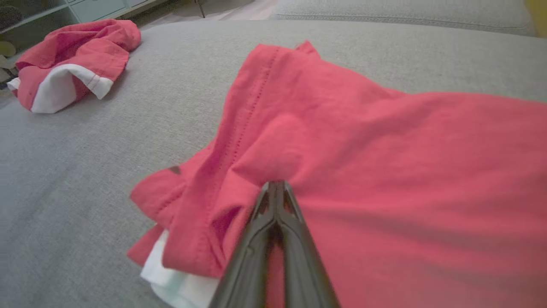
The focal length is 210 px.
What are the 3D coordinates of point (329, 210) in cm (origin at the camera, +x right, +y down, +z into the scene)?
(2.3, 1.7, 8.9)

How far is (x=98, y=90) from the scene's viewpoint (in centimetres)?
21.4

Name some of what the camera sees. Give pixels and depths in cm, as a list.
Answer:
- garment (384, 150): 9.1 cm

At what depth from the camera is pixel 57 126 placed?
21.5 centimetres

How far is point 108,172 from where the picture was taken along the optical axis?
0.16 m

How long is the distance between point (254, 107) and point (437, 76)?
15.1 cm

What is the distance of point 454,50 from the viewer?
0.19m

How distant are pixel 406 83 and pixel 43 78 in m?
0.35

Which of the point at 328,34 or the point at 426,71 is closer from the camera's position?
the point at 426,71

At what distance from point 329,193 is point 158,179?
0.08m

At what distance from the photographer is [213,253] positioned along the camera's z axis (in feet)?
0.28

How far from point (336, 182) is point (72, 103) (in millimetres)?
308

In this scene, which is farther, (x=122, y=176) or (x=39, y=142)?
(x=39, y=142)

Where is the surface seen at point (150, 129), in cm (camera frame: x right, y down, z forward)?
(-10.5, -3.5, 17.8)

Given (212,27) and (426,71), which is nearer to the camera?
(426,71)

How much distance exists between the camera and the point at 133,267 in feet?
0.38

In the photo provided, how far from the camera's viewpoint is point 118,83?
24.5 centimetres

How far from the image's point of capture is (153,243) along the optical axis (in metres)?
0.10
